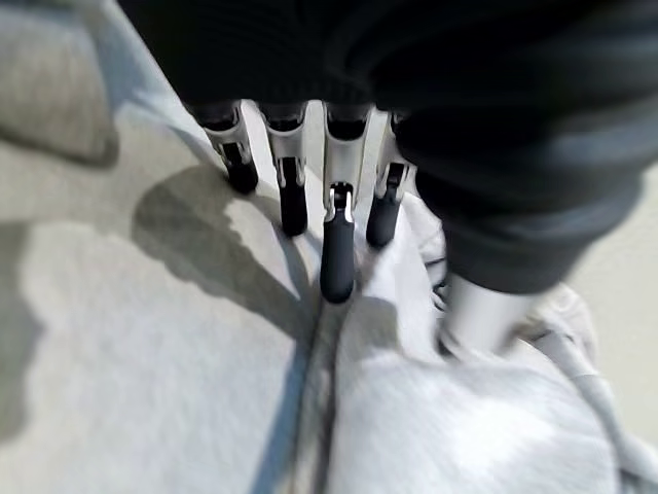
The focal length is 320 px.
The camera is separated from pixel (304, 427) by 8.6cm.
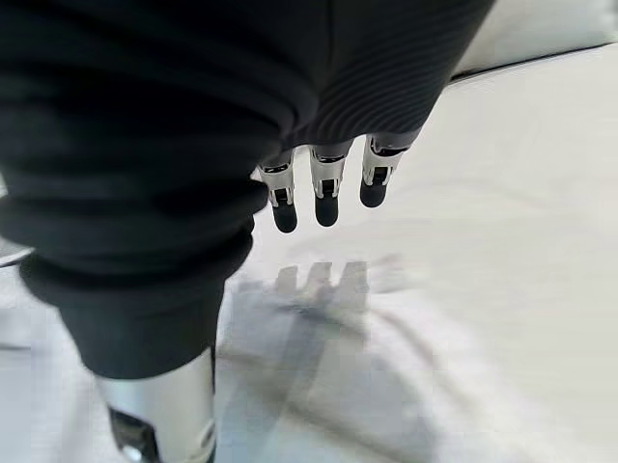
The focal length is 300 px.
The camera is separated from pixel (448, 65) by 8.1cm.
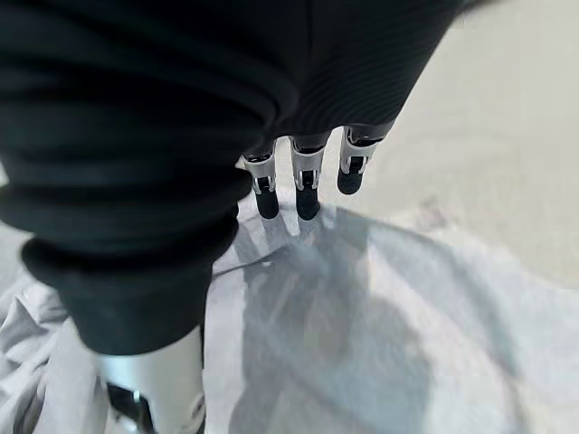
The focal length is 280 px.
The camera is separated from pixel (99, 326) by 5.6cm.
